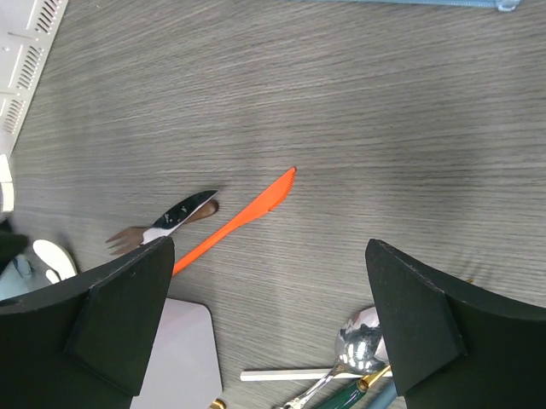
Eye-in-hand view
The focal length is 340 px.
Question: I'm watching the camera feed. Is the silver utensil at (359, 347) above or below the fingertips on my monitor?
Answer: Below.

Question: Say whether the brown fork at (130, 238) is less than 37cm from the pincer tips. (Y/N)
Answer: Y.

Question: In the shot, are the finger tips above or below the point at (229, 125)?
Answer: Below.

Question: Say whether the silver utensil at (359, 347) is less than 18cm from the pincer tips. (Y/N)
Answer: Y.

